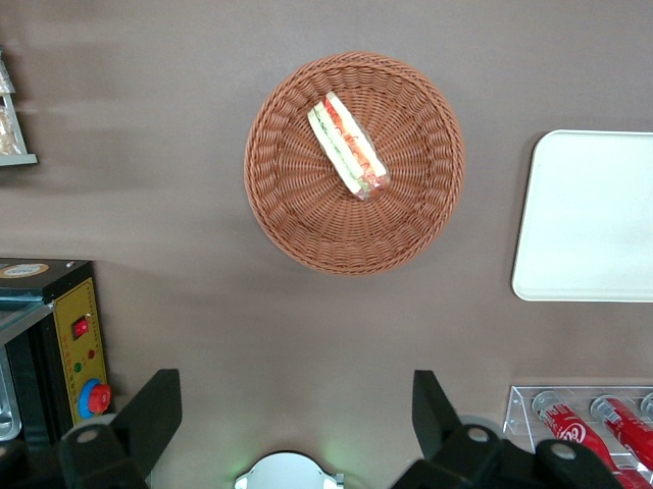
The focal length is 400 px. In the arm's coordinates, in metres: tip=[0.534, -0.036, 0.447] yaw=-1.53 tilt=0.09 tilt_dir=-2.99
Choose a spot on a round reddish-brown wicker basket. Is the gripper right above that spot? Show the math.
Round reddish-brown wicker basket: pixel (286, 215)
Going straight down, the gripper lands at: (316, 209)
Offset right in the image ~ -0.043 m
Offset up in the image ~ -0.006 m
Image right, in the arm's axes = (cos(yaw), sin(yaw)) = (cos(-1.53), sin(-1.53)) = (0.041, -0.999)
Image up, in the arm's axes = (-sin(yaw), cos(yaw)) = (0.999, 0.041)
Move = offset right * image right + offset up * image up = -0.043 * (0.041, -0.999) + (-0.006) * (0.999, 0.041) = (-0.008, 0.043) m
Target = tip + move = (0.534, -0.036) + (-0.008, 0.043) = (0.526, 0.007) m
Distance to move = sqrt((-0.008)**2 + 0.043**2) = 0.044 m
Lined up (within 0.02 m)? 0.044 >= 0.02, so no
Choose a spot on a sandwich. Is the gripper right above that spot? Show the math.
Sandwich: pixel (347, 148)
Going straight down, the gripper lands at: (316, 209)
Offset right in the image ~ 0.041 m
Offset up in the image ~ 0.089 m
Image right, in the arm's axes = (cos(yaw), sin(yaw)) = (cos(-1.53), sin(-1.53)) = (0.041, -0.999)
Image up, in the arm's axes = (-sin(yaw), cos(yaw)) = (0.999, 0.041)
Move = offset right * image right + offset up * image up = 0.041 * (0.041, -0.999) + 0.089 * (0.999, 0.041) = (0.091, -0.037) m
Target = tip + move = (0.534, -0.036) + (0.091, -0.037) = (0.625, -0.073) m
Distance to move = sqrt(0.091**2 + (-0.037)**2) = 0.098 m
Lined up (within 0.02 m)? 0.098 >= 0.02, so no
